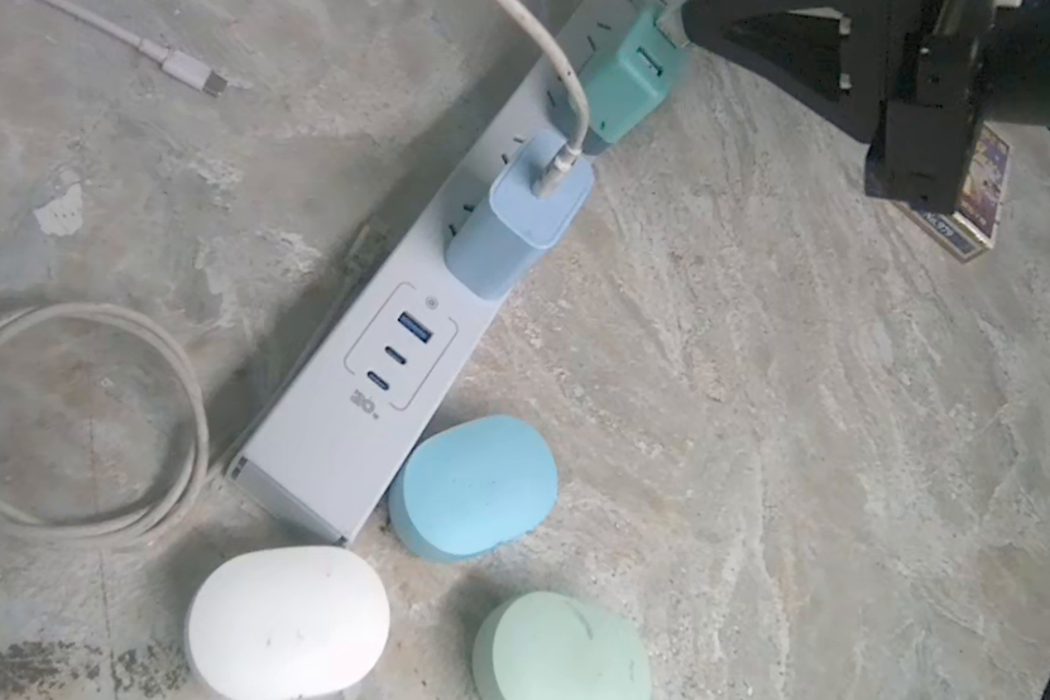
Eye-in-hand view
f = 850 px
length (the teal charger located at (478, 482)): 6.1 cm
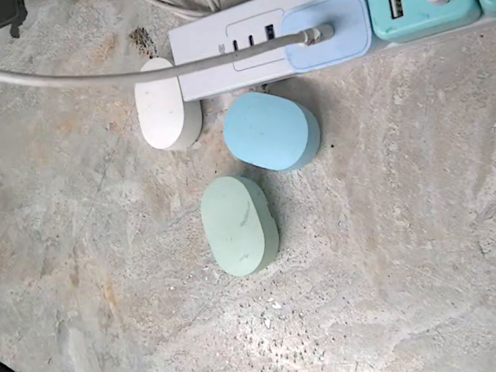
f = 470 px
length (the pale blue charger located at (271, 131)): 6.0 cm
